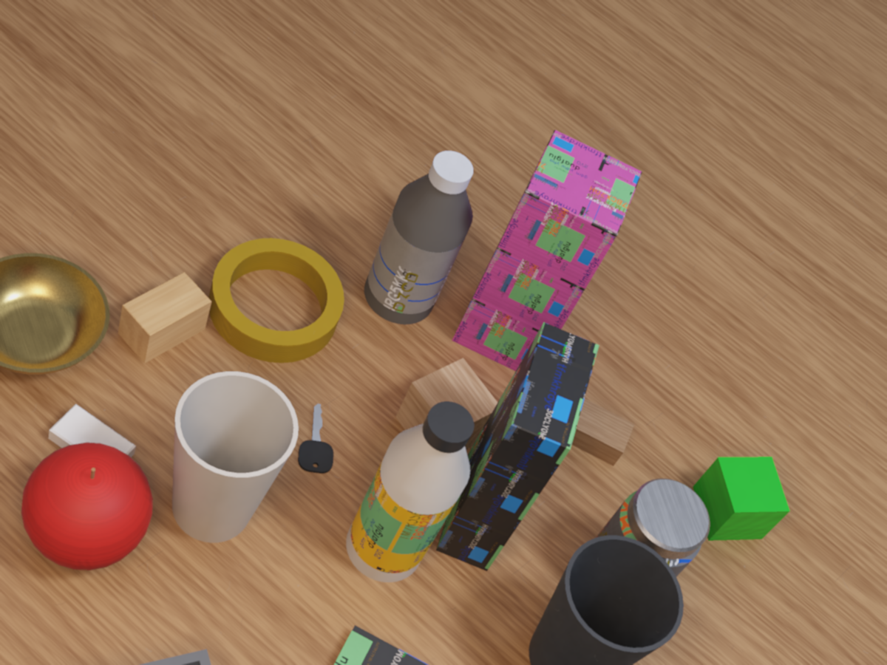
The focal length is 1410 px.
Give me the difference in range between the cube @ column 742, row 497 and the box @ column 520, row 445, the first being farther. I need it in millimeters.
Approximately 168 millimetres
Tell me the distance from the viewpoint to pixel column 720, row 55. I need it in millimeters.
Approximately 1437 millimetres
More than 500 millimetres between the camera and pixel column 405, row 410? (Y/N)
Y
How far does the camera sit from the bottle @ column 421, row 241? I need it in millimeters.
Approximately 1044 millimetres
Could you estimate how much farther pixel column 488, row 256 is from the camera than pixel column 294, row 575? I need it in millimeters.
Approximately 218 millimetres
Find out if the block @ column 164, row 317 is farther than 2000 millimetres from the camera
(Y/N)
N
need distance the box @ column 520, row 445 to the bottle @ column 421, row 241
I need it in millimeters.
Approximately 216 millimetres
